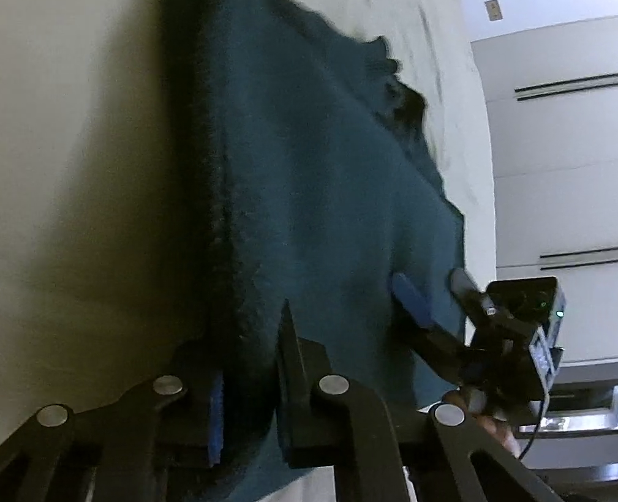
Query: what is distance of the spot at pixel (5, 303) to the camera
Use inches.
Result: 3.5 inches
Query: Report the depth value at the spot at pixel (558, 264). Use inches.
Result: 66.5 inches
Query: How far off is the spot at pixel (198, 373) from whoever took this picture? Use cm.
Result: 8.6 centimetres
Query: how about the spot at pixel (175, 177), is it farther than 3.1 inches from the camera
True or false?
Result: True
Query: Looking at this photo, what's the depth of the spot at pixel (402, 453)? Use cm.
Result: 7.1 centimetres
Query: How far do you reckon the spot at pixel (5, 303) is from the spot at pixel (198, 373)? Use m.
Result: 0.065 metres
